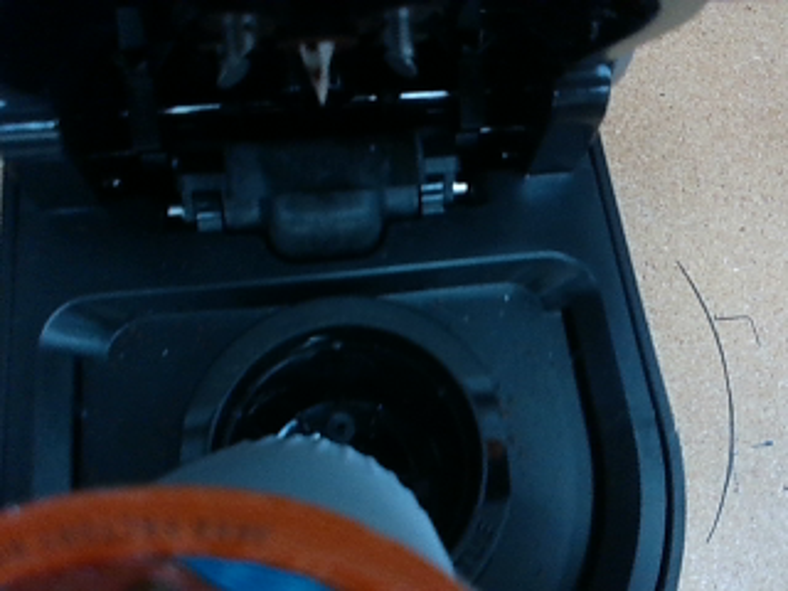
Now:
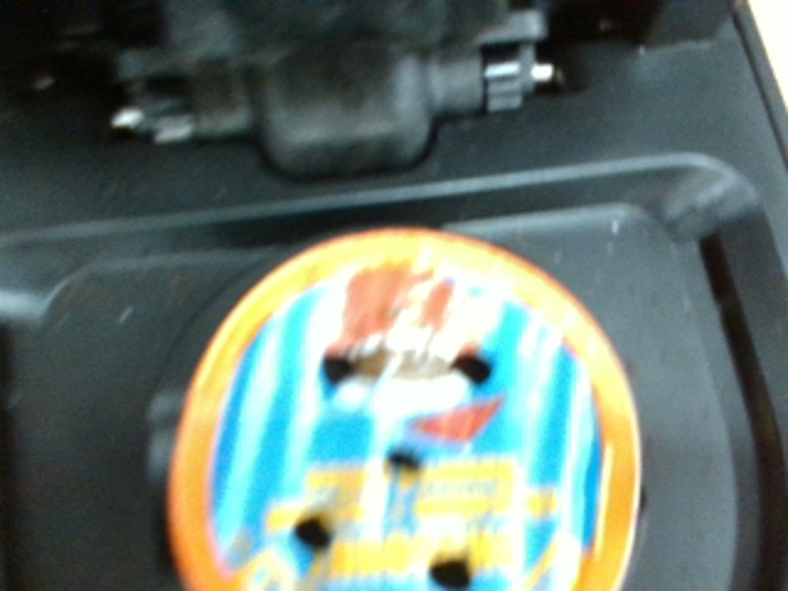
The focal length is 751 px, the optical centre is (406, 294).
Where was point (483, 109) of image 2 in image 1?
[419, 213]
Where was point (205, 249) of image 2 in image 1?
[222, 306]
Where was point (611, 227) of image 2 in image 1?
[503, 298]
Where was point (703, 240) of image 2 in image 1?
[563, 308]
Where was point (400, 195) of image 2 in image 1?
[360, 274]
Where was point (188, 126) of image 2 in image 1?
[220, 219]
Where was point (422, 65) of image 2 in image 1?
[378, 188]
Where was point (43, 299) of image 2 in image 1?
[108, 339]
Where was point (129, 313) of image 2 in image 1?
[167, 352]
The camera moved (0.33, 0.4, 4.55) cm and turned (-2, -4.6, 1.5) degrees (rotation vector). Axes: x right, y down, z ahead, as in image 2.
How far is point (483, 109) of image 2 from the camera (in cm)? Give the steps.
Match in image 1: (419, 213)
Lens distortion: small
With the camera's turn undone = (419, 213) rotated by (2, 4.6, -1.5) degrees = (477, 185)
Parallax in y = 185 - 109 = 76 px
Pixels from centre = 185 - 294 = -109 px
Depth = (focal length × move down - pixels from centre × move ahead) / parallax = (751 × 0.4 - (-109) × 4.55) / 76 = (300.4 - (-495.95)) / 76 = 796.35 / 76 = 10.5 cm
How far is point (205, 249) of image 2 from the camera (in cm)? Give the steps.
Match in image 1: (222, 306)
Lens distortion: small
With the camera's turn undone = (222, 306) rotated by (2, 4.6, -1.5) degrees = (285, 284)
Parallax in x = 285 - 205 = 80 px
Pixels from centre = 285 - 406 = -121 px
Depth = (focal length × move right - pixels from centre × move ahead) / parallax = (751 × 0.33 - (-121) × 4.55) / 80 = (247.83 - (-550.55)) / 80 = 798.38 / 80 = 10.0 cm
